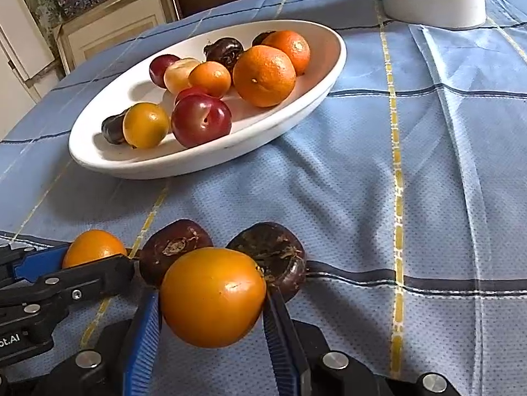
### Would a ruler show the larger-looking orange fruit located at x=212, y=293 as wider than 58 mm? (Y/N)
N

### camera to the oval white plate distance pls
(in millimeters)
approximately 188 mm

